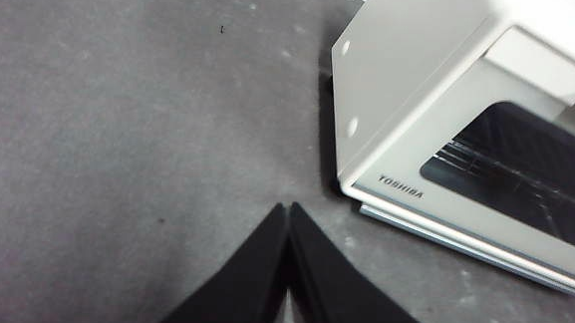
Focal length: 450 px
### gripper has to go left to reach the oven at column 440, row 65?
Nope.

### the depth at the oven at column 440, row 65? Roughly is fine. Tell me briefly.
Approximately 29 cm.

